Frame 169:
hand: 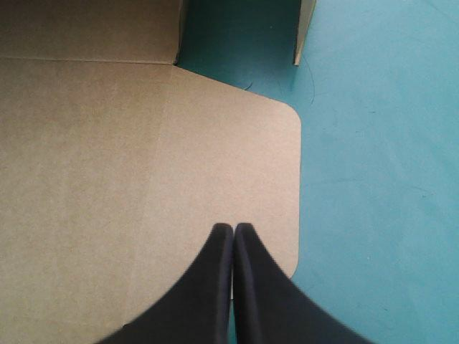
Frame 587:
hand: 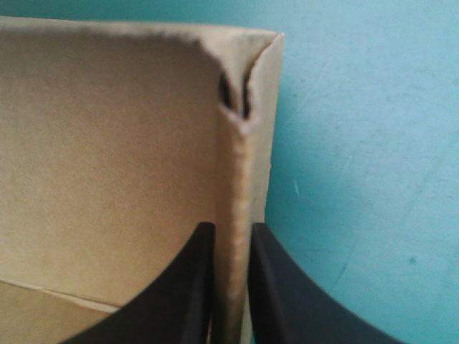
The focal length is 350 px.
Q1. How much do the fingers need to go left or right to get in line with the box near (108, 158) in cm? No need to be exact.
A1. About 7 centimetres to the left, I think.

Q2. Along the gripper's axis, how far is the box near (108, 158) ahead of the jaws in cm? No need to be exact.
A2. 7 centimetres or so.

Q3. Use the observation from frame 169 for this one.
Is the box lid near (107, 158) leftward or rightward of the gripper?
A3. left

